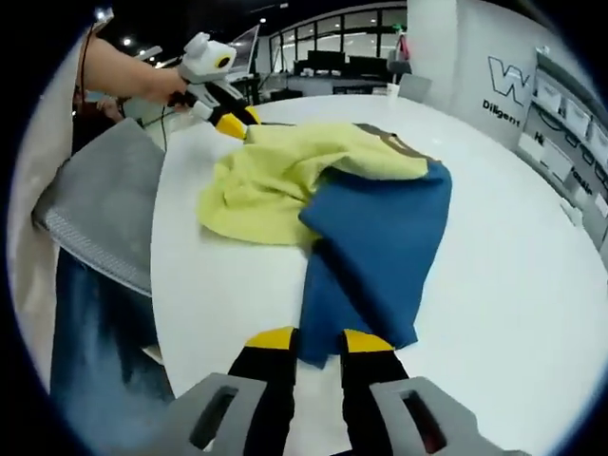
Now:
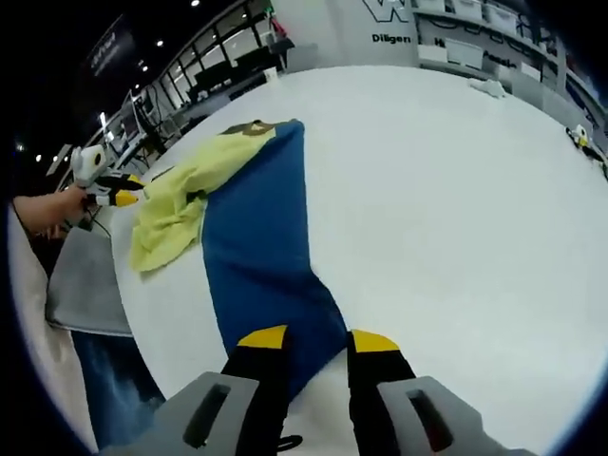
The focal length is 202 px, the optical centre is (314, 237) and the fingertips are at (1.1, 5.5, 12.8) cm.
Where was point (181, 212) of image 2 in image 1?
[312, 190]
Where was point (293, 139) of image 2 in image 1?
[441, 184]
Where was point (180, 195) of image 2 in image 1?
[322, 169]
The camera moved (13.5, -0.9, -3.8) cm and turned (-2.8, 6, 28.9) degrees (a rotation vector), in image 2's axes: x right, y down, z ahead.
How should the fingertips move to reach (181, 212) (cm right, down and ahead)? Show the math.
Same point in image 1: (312, 190)
Lens distortion: too large to triangulate
Depth: about 22.9 cm
Right of the camera: about -18.1 cm
Down from the camera: about -3.5 cm
From the fingertips = (right, down, depth) - fingertips = (-18.1, -3.5, 22.9) - (1.1, 5.5, 12.8) = (-19.2, -9.0, 10.1) cm
Between the fingers? no
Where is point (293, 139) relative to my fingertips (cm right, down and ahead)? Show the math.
Same point in image 1: (441, 184)
Lens distortion: too large to triangulate
Depth: about 28.7 cm
Right of the camera: about -3.4 cm
Down from the camera: about -15.4 cm
From the fingertips = (right, down, depth) - fingertips = (-3.4, -15.4, 28.7) - (1.1, 5.5, 12.8) = (-4.5, -20.9, 15.9) cm
Between the fingers? no
